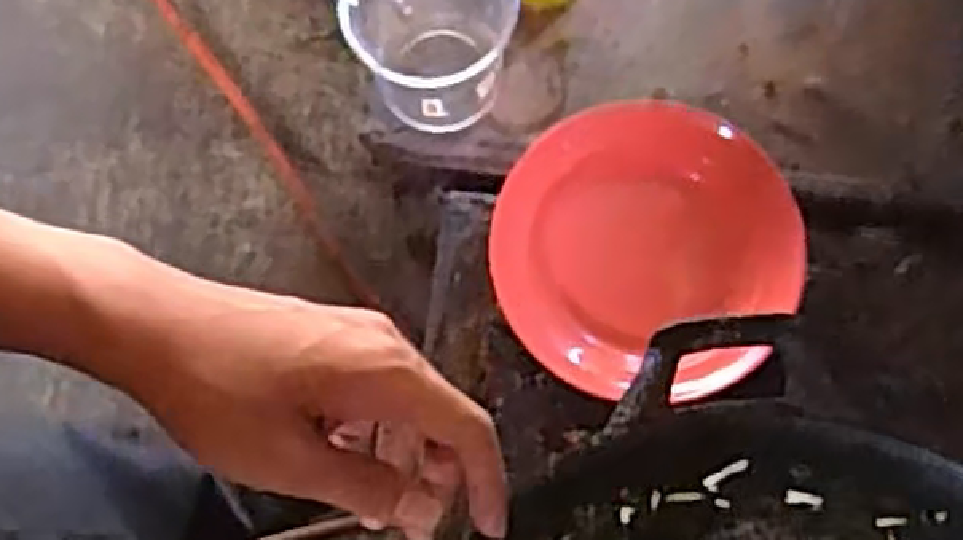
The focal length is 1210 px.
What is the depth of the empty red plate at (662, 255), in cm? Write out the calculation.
Edge pixels: (488, 249), (806, 249)
Real span ≈ 21.8 cm
Apparent span = 806 - 488 = 318 px
Depth = focal length * real span / apparent span = 1210 * 21.8 / 318 = 82.9 cm
